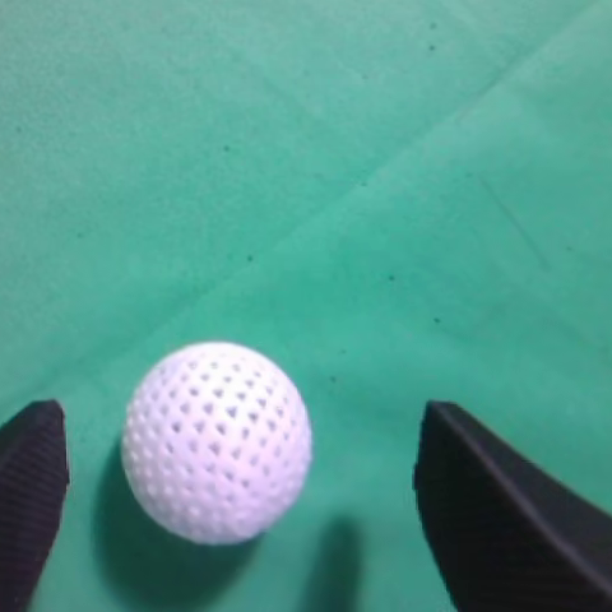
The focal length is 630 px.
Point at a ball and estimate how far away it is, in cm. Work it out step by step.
Location: (217, 441)
Edges: (217, 342), (217, 545)
Size in pixels = 545 − 342 = 203 px
Real size ≈ 3.9 cm
Depth = focal length × real size ÷ size in pixels = 630 × 3.9 ÷ 203 = 12.1 cm
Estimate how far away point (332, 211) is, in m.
0.166
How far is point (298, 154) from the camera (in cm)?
16.7
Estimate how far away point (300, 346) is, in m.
0.162
